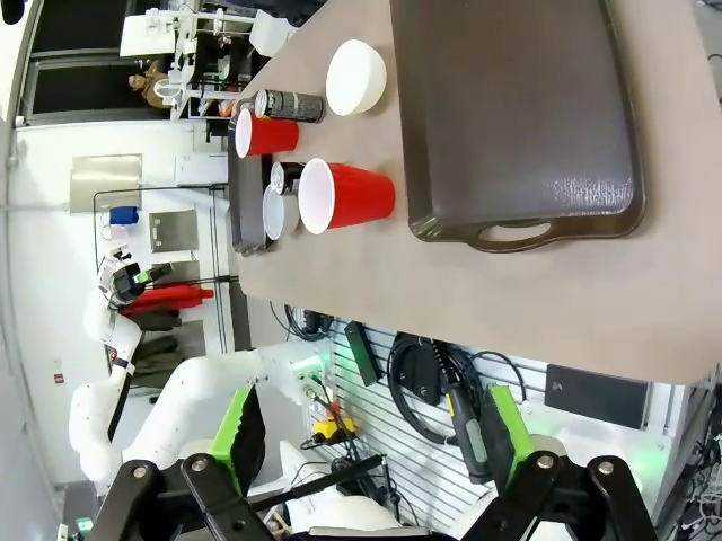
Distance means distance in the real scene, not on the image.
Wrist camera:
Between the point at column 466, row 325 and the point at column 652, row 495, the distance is 34.6 centimetres.
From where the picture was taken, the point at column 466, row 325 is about 47.0 centimetres away.
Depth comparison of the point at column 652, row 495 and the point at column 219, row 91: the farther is the point at column 219, row 91.
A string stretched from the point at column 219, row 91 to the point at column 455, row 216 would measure 205.8 centimetres.
